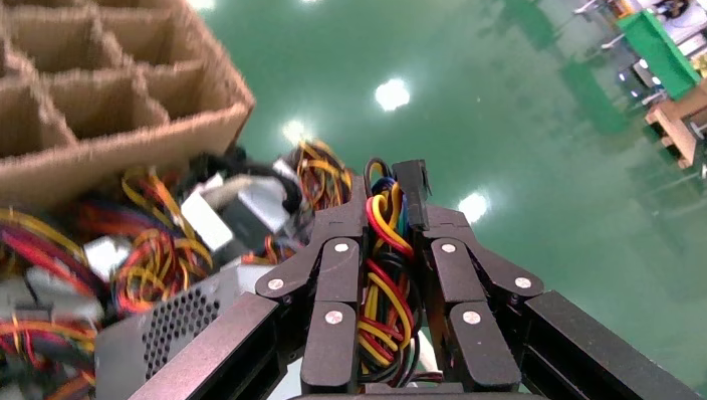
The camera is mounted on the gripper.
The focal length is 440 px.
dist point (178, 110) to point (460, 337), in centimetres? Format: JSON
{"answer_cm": 58}
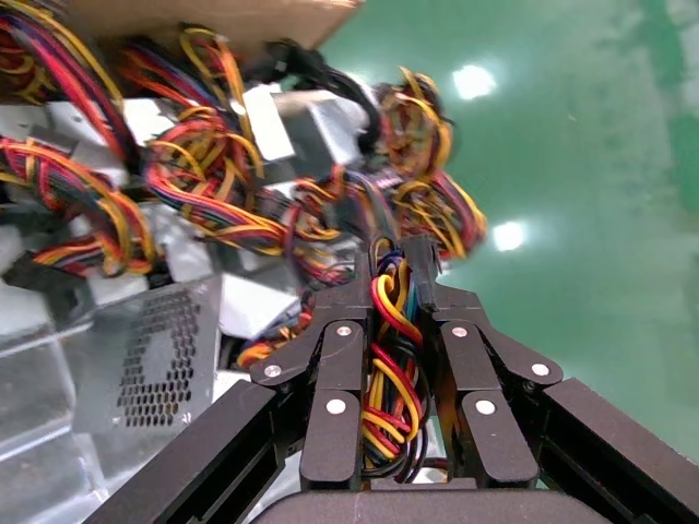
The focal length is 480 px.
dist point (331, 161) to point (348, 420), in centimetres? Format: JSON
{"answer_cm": 39}
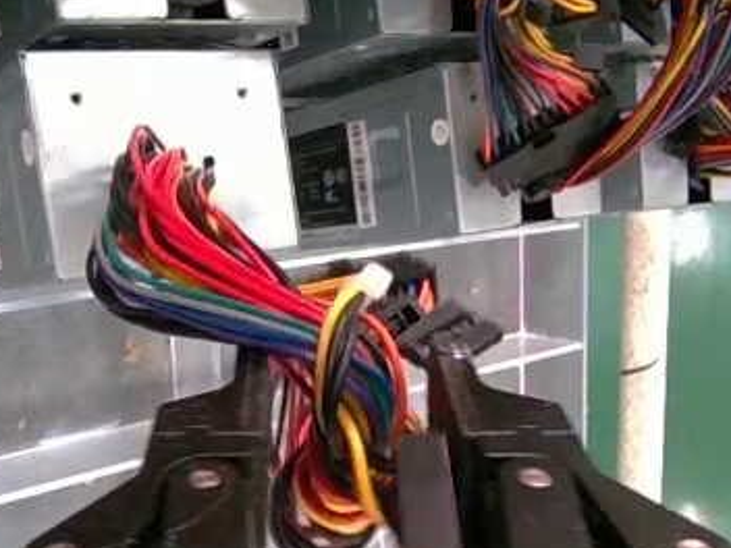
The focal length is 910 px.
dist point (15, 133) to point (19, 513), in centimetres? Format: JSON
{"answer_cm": 19}
